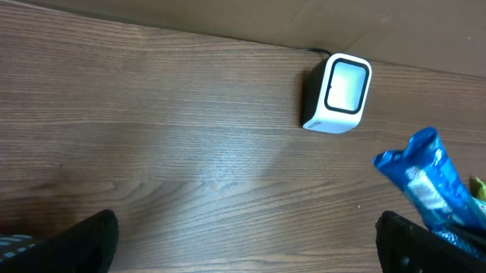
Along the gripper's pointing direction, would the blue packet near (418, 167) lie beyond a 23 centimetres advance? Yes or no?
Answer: No.
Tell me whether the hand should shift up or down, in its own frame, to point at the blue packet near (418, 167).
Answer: down
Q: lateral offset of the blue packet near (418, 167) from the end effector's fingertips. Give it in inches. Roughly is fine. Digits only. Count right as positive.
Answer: 6
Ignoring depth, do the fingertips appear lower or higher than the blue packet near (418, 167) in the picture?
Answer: Lower.
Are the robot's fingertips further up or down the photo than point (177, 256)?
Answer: Up.
